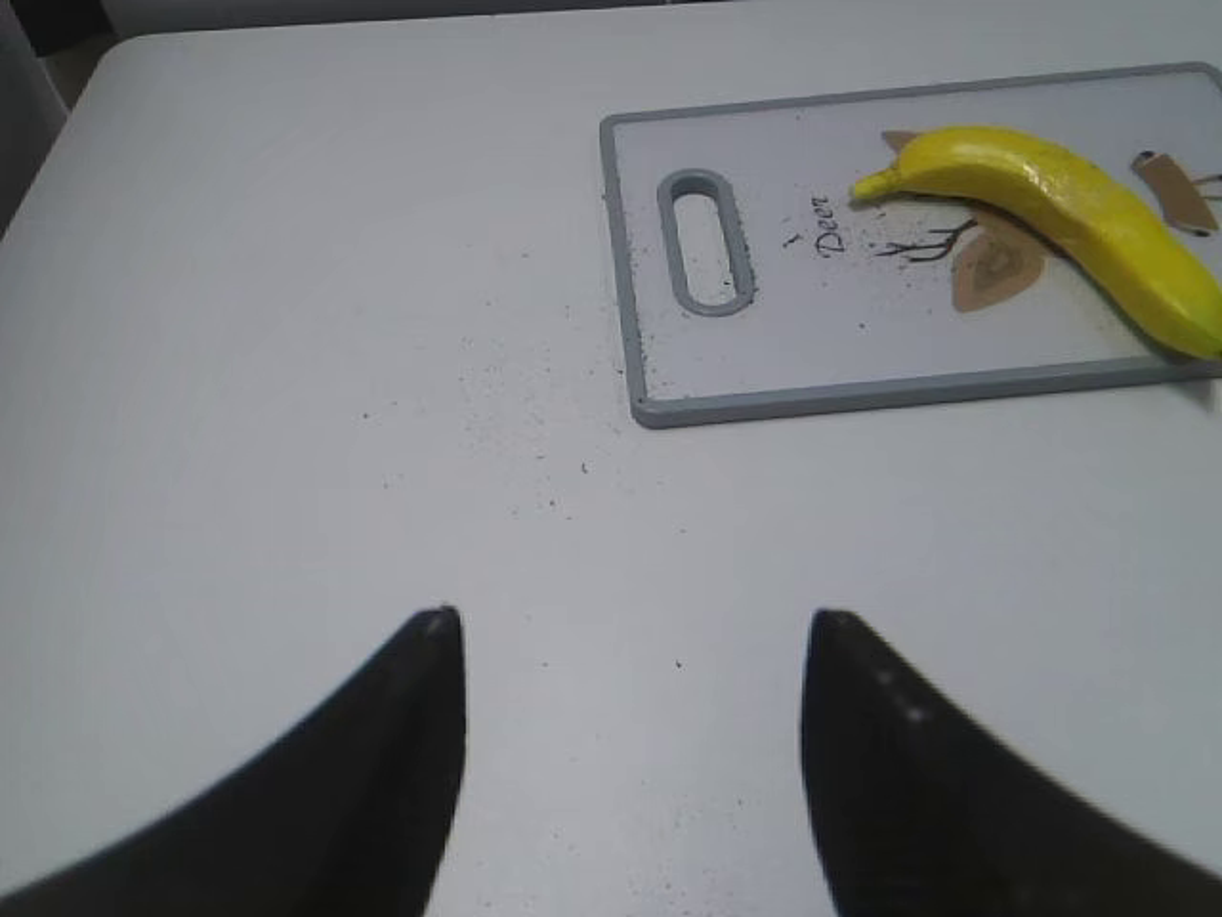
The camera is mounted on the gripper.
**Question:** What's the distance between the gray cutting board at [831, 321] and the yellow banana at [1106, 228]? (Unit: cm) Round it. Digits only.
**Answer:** 13

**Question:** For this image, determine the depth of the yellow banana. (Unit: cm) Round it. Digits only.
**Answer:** 43

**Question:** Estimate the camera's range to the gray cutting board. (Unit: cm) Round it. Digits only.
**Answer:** 44

